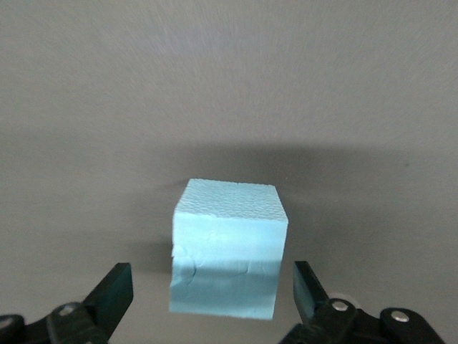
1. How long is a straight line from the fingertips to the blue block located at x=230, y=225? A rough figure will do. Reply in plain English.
The blue block located at x=230, y=225 lies roughly 6 cm from the fingertips.
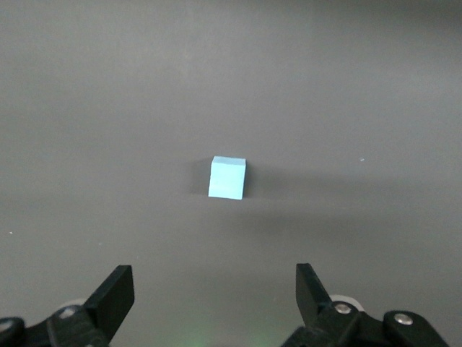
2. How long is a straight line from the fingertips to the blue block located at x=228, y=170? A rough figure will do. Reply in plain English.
The blue block located at x=228, y=170 lies roughly 31 cm from the fingertips.
